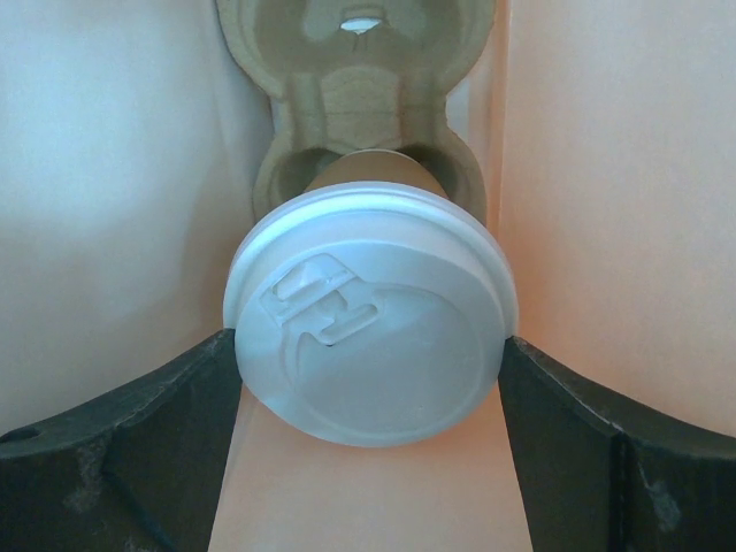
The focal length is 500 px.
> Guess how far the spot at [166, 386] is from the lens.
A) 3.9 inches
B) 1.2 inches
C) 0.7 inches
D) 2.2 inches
A) 3.9 inches
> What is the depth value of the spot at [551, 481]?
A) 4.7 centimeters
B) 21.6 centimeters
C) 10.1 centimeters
C) 10.1 centimeters
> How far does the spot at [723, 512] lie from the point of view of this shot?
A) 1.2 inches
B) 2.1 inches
B) 2.1 inches
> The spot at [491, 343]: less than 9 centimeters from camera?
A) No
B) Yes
A) No
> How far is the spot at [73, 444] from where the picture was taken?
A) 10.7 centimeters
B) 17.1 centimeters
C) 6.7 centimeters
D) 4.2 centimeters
C) 6.7 centimeters
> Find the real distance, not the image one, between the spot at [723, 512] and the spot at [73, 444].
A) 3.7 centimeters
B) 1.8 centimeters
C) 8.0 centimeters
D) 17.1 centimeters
C) 8.0 centimeters
